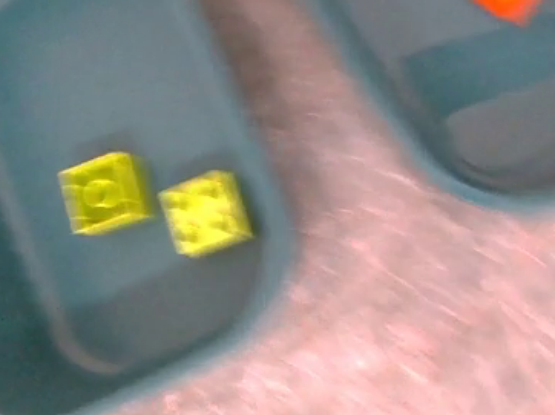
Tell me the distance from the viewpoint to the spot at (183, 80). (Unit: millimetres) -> About 309 millimetres
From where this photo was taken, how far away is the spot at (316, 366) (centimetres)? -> About 28.1 centimetres
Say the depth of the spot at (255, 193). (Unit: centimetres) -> About 29.0 centimetres
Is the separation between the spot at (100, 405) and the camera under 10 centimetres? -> No
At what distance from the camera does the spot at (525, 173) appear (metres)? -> About 0.259 metres
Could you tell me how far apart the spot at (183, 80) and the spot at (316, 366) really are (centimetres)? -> About 15.7 centimetres
